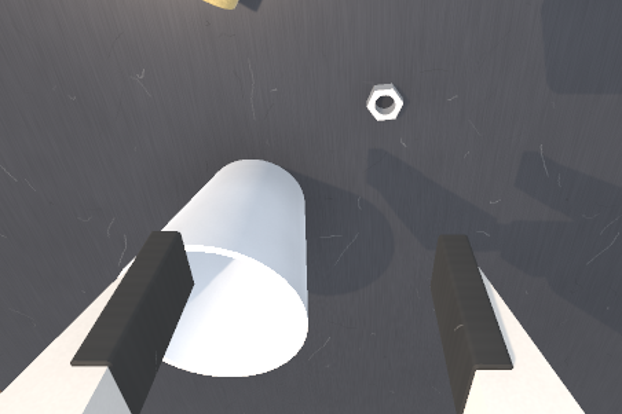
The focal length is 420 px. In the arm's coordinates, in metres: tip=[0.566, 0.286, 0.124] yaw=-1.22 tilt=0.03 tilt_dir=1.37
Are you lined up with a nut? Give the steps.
Nut: at (387, 112)
Spot straight below the gripper: (336, 100)
Offset right in the image ≈ 0.026 m
Offset up in the image ≈ -0.004 m
Image right, in the arm's axes = (cos(yaw), sin(yaw)) = (cos(-1.22), sin(-1.22)) = (0.344, -0.939)
Image up, in the arm's axes = (-sin(yaw), cos(yaw)) = (0.939, 0.344)
Move = offset right × image right + offset up × image up = 0.026 × (0.344, -0.939) + (-0.004) × (0.939, 0.344) = (0.005, -0.026) m
New position = tip + move = (0.566, 0.286) + (0.005, -0.026) = (0.571, 0.260) m
Distance to move = √(0.005² + (-0.026)²) = 0.026 m
Lined up (within 0.02 m)? 0.026 ≥ 0.02, so no
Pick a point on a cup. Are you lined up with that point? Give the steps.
Cup: at (231, 292)
Spot straight below the gripper: (336, 100)
Offset right in the image ≈ -0.057 m
Offset up in the image ≈ -0.096 m
Image right, in the arm's axes = (cos(yaw), sin(yaw)) = (cos(-1.22), sin(-1.22)) = (0.344, -0.939)
Image up, in the arm's axes = (-sin(yaw), cos(yaw)) = (0.939, 0.344)
Move = offset right × image right + offset up × image up = -0.057 × (0.344, -0.939) + (-0.096) × (0.939, 0.344) = (-0.110, 0.020) m
New position = tip + move = (0.566, 0.286) + (-0.110, 0.020) = (0.456, 0.306) m
Distance to move = √((-0.110)² + 0.020²) = 0.112 m
Lined up (within 0.02 m)? 0.112 ≥ 0.02, so no
